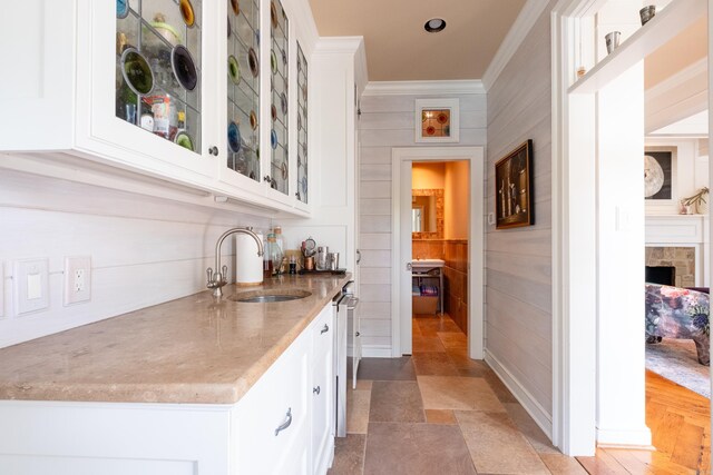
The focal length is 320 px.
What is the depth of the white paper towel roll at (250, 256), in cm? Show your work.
Opposite edges: (248, 234), (248, 285)
Physical size ≈ 27.3 cm
Apparent size = 285 - 234 = 51 px
Depth = focal length · physical size / apparent size = 320 · 27.3 / 51 = 171.3 cm
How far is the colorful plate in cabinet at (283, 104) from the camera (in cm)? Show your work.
Opposite edges: (283, 92), (285, 114)
Physical size ≈ 12.2 cm
Apparent size = √((285 - 283)² + (114 - 92)²) = 22 px
Depth = focal length · physical size / apparent size = 320 · 12.2 / 22 = 177.5 cm
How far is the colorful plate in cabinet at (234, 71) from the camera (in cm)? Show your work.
Opposite edges: (232, 55), (234, 83)
Physical size ≈ 10.3 cm
Apparent size = √((234 - 232)² + (83 - 55)²) = 28 px
Depth = focal length · physical size / apparent size = 320 · 10.3 / 28 = 117.7 cm
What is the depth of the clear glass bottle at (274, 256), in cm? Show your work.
Opposite edges: (274, 232), (275, 274)
Physical size ≈ 28.8 cm
Apparent size = √((275 - 274)² + (274 - 232)²) = 42 px
Depth = focal length · physical size / apparent size = 320 · 28.8 / 42 = 219.4 cm
